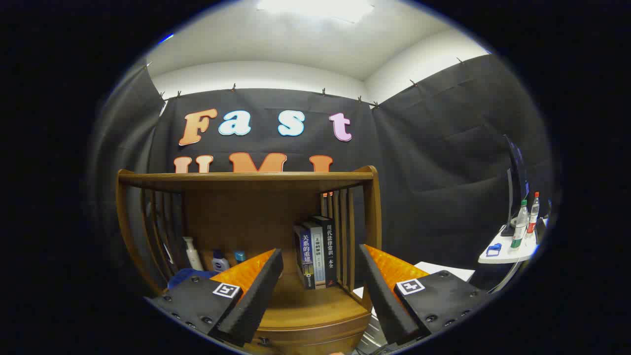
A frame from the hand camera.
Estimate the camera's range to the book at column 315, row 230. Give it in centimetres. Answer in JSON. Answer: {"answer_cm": 43.5}
